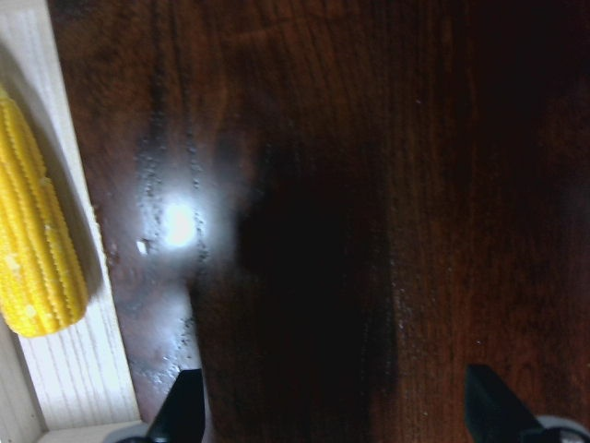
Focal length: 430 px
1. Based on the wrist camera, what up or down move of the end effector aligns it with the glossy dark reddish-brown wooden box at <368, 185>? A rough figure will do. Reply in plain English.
Moving 70 millimetres up aligns it.
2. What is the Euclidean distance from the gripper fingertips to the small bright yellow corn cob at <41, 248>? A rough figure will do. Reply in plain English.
roughly 204 millimetres
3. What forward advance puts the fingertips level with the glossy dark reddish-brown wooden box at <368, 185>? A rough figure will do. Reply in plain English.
About 63 millimetres.
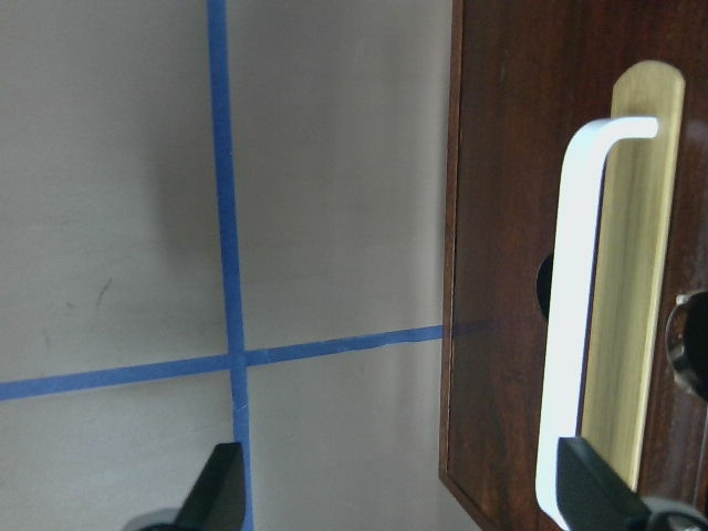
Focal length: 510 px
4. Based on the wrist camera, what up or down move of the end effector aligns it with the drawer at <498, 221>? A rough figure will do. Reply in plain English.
Moving 68 millimetres up aligns it.
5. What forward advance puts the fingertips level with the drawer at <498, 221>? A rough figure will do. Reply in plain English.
About 142 millimetres.
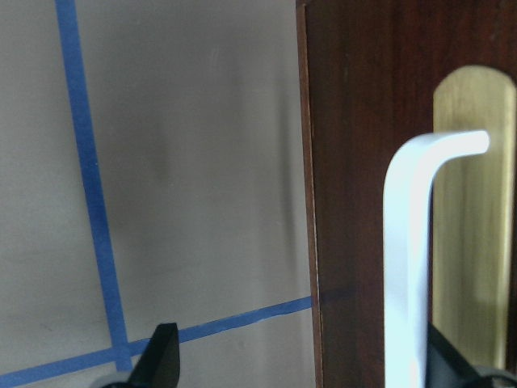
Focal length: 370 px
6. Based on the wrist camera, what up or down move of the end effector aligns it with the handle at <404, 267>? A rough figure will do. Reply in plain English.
Moving 36 millimetres up aligns it.
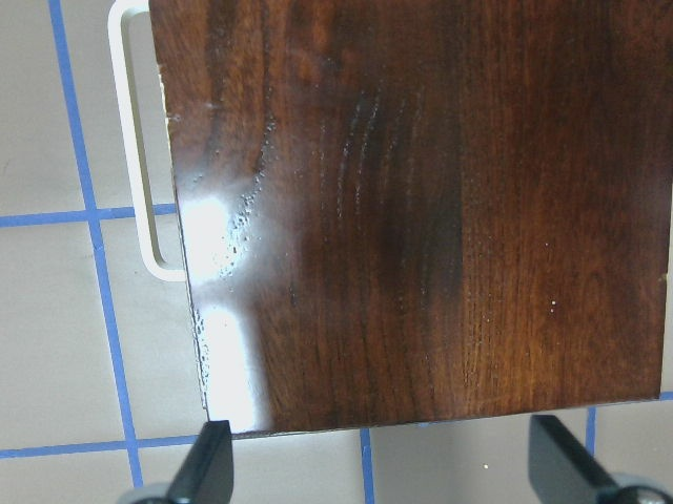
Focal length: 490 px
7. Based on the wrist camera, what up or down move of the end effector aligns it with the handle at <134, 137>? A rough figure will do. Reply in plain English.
Moving 112 millimetres up aligns it.
